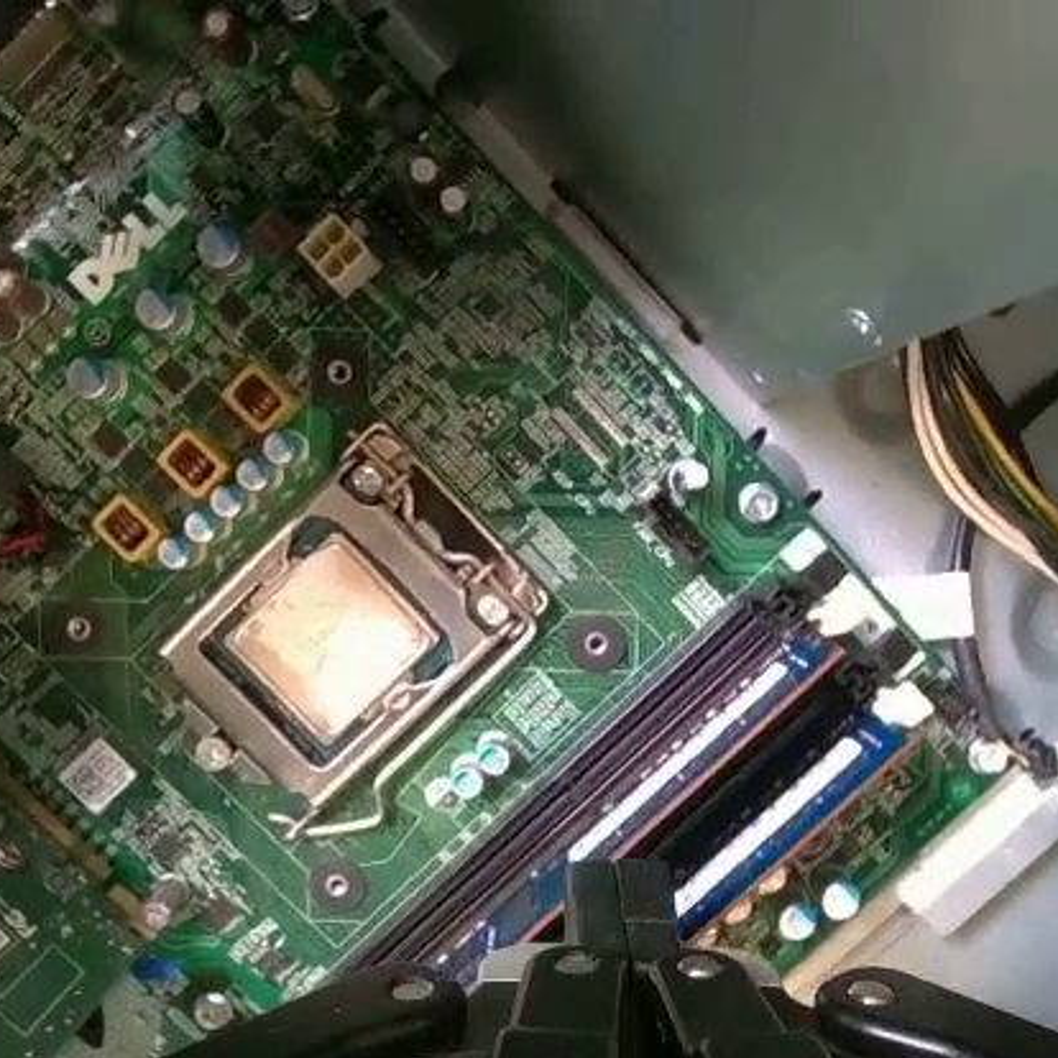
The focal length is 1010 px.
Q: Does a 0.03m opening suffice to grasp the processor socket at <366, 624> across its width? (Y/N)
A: N
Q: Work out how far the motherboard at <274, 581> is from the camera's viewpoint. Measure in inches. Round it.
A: 8in from the camera.
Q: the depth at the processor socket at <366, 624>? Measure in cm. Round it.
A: I'd estimate 20cm.
